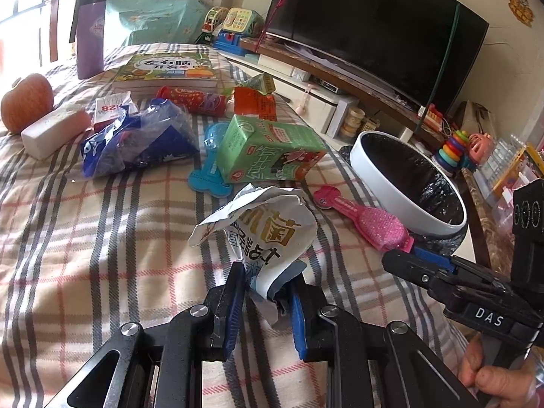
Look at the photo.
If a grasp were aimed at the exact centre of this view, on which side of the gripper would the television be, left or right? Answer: right
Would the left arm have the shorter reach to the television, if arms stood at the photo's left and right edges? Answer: no
